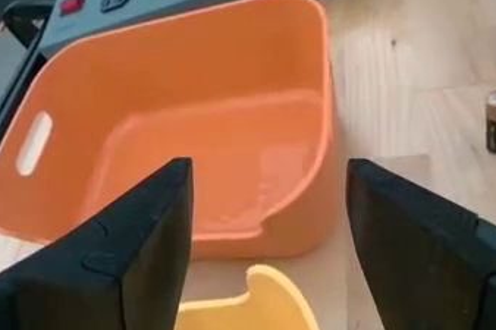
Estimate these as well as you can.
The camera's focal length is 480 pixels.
- Figure out the distance from the fingertips to the orange bin at (x=173, y=121). In inches, please. Spell it out.
- ten inches
